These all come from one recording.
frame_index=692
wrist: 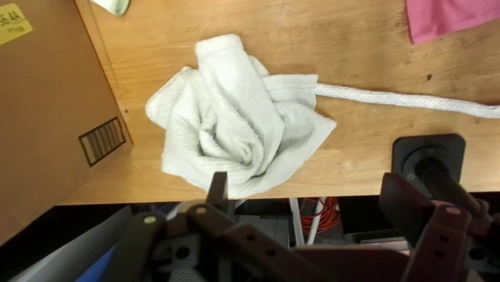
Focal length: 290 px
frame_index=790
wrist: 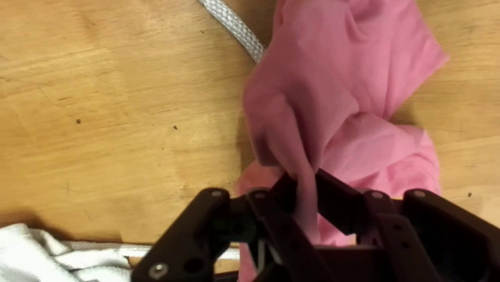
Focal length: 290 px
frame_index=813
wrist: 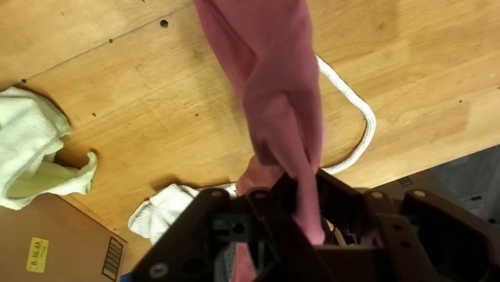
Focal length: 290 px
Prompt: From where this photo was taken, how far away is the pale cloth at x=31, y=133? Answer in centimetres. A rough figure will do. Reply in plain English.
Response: The depth of the pale cloth at x=31, y=133 is 35 cm.

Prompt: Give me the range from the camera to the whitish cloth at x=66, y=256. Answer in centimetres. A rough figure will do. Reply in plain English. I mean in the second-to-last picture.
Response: From the look of it, the whitish cloth at x=66, y=256 is 33 cm from the camera.

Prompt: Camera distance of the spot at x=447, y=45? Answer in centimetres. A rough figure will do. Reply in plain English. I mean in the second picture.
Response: The spot at x=447, y=45 has a depth from the camera of 26 cm.

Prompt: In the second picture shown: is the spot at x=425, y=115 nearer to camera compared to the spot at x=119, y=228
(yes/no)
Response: Yes.

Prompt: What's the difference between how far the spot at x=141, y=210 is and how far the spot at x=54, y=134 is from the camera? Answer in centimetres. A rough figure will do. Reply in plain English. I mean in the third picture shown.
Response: Along the optical axis, the spot at x=141, y=210 is offset behind the spot at x=54, y=134 by 17 cm.

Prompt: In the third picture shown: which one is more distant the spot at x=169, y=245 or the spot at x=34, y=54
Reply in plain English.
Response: Of the spot at x=169, y=245 and the spot at x=34, y=54, the camera is farther from the spot at x=34, y=54.

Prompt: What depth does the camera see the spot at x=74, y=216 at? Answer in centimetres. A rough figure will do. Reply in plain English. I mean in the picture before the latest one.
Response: From the lens, the spot at x=74, y=216 is about 33 cm away.

